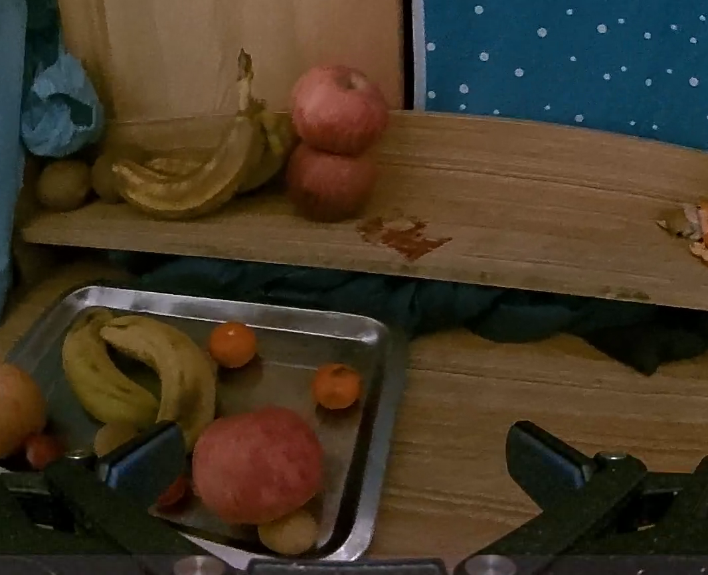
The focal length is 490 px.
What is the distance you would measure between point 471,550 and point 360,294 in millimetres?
192

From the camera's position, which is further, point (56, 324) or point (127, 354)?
point (56, 324)

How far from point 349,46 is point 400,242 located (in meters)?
0.16

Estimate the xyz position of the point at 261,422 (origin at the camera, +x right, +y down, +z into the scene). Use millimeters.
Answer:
(-43, 62, 220)

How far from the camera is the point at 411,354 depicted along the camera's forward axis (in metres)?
0.34

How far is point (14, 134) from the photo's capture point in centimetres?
37.5

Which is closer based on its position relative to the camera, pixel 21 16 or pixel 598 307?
pixel 598 307

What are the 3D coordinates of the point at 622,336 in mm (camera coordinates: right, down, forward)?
(194, 33, 321)

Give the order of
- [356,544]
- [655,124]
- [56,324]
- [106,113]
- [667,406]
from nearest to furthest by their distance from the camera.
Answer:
[356,544] < [667,406] < [655,124] < [56,324] < [106,113]

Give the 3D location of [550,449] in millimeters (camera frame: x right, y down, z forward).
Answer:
(44, 36, 100)

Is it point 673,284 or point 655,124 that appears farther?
point 655,124

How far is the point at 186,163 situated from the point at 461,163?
229 millimetres

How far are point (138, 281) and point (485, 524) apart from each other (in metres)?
0.33

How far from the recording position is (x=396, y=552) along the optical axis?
8.77 inches

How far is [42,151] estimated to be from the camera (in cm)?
39.6

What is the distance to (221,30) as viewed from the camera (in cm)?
38.2

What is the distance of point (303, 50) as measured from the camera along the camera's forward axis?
0.37 meters

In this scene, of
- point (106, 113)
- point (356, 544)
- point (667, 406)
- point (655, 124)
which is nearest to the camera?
point (356, 544)

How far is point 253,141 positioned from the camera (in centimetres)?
35.3

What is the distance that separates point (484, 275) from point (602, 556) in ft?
0.88

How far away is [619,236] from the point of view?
33.7 cm

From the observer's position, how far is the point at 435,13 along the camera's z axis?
33.2 centimetres

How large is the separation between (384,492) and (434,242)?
172mm
